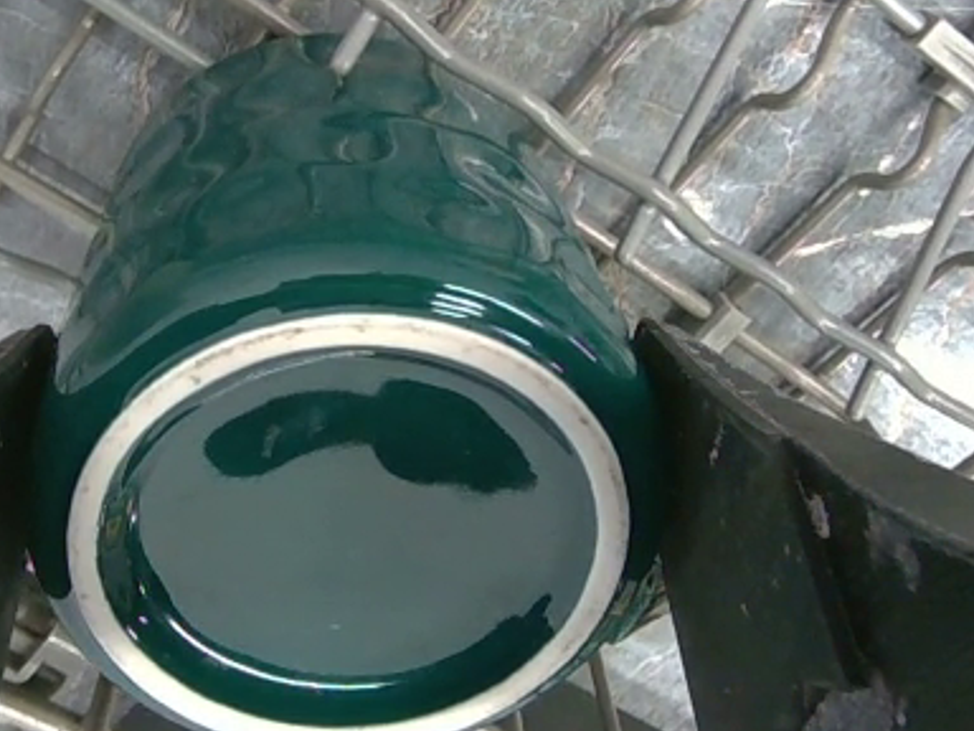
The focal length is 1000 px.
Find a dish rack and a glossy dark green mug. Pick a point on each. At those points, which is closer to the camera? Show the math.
Dish rack: pixel (820, 44), depth: about 19.1 cm
Glossy dark green mug: pixel (348, 442), depth: about 11.8 cm
Compare the depths: 11.8 < 19.1
Closer to the camera: glossy dark green mug
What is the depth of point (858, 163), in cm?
20.6
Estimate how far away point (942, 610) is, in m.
0.068
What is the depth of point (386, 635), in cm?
13.0
